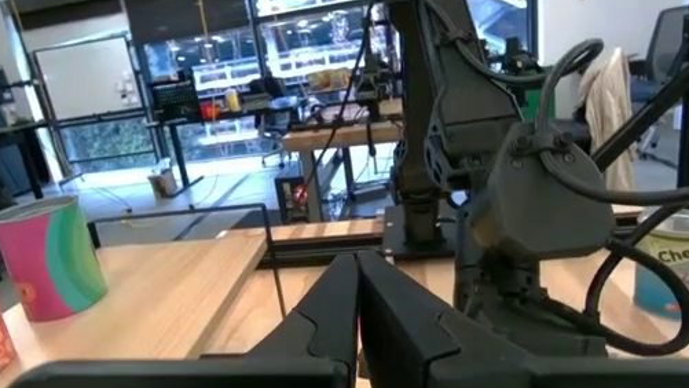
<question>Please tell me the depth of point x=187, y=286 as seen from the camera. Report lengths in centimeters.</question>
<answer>around 35.9 centimeters</answer>
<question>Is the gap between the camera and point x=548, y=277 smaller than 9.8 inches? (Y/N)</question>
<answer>N</answer>
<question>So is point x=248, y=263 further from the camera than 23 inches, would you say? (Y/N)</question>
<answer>N</answer>
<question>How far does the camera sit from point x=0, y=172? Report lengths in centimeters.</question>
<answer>around 349.9 centimeters</answer>
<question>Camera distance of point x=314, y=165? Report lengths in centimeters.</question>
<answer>around 218.5 centimeters</answer>
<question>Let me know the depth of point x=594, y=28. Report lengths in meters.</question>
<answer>around 3.832 meters</answer>
